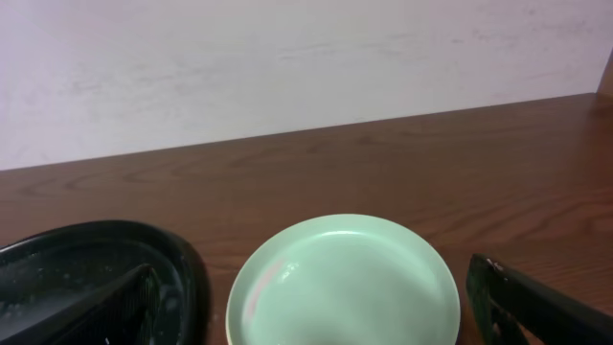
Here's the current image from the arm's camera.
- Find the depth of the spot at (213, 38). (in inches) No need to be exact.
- about 21 inches
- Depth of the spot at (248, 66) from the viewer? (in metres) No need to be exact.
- about 0.56 metres
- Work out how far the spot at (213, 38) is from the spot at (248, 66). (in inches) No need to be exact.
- about 3 inches
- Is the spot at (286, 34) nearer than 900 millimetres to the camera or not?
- yes
